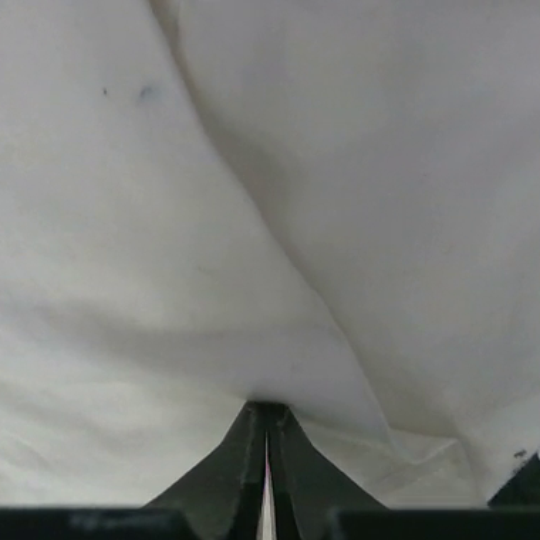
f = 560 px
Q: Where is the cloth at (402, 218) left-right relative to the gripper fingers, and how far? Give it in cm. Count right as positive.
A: 3.1
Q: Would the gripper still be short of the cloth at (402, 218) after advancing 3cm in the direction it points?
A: no
